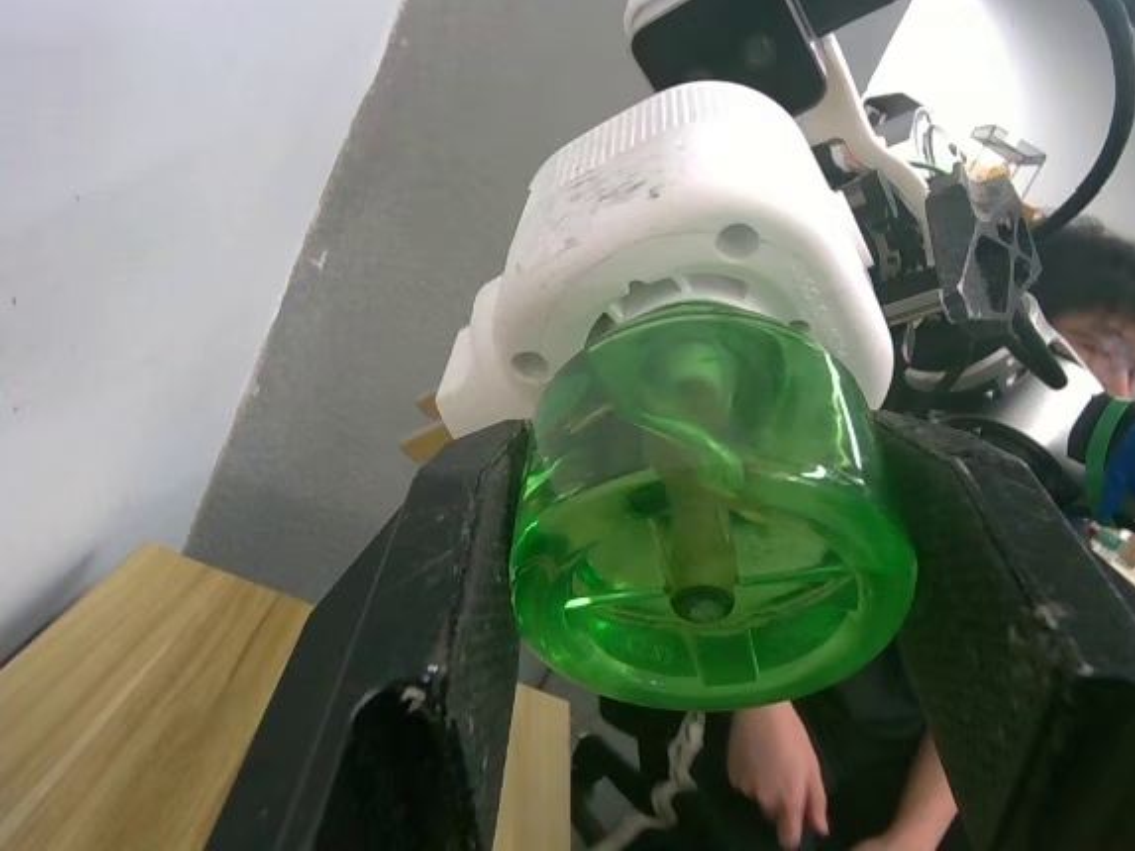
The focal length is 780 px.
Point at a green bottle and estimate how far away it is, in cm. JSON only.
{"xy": [716, 559], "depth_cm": 7.9}
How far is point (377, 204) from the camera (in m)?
0.614
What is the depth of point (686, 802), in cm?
90.2
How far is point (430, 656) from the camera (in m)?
0.058
